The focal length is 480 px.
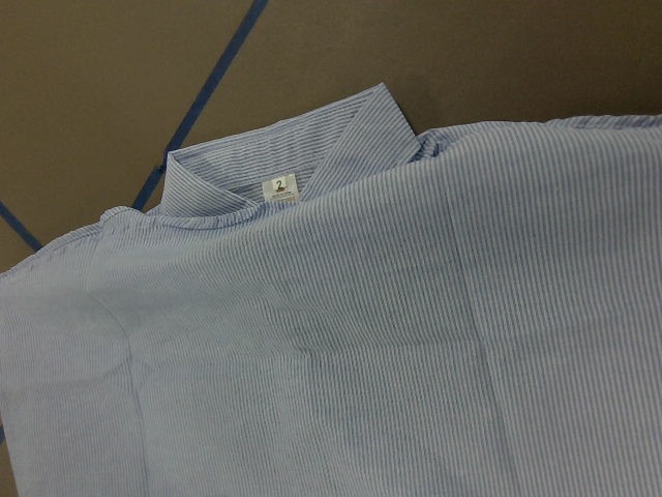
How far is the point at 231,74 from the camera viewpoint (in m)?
0.34

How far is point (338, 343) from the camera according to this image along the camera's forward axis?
0.29 metres

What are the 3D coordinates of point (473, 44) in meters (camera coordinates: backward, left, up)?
(-0.282, -0.083, 0.119)

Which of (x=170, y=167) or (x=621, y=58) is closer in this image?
(x=621, y=58)

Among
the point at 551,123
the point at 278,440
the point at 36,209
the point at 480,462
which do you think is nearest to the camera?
the point at 551,123

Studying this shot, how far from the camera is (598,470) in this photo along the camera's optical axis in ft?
0.80

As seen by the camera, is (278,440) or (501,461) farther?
(278,440)

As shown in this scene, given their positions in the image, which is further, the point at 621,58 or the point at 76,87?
the point at 76,87

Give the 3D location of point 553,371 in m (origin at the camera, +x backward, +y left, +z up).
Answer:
(-0.253, -0.117, -0.066)

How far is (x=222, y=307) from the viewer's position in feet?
1.08

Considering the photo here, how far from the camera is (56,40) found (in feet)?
1.30

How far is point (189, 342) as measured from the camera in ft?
1.14

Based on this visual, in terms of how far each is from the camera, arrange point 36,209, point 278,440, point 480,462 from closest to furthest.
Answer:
1. point 480,462
2. point 278,440
3. point 36,209

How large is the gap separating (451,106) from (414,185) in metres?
0.07

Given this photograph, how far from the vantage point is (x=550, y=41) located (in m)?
0.27

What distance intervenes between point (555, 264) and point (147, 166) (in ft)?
0.94

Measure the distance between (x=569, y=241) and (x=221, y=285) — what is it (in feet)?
0.69

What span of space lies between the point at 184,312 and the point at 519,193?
24.0 cm

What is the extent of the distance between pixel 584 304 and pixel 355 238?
12.5 cm

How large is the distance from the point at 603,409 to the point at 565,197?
0.11m

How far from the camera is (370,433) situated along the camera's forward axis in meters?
0.28

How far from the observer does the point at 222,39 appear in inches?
13.36

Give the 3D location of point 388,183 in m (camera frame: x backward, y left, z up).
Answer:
(-0.259, -0.030, 0.034)
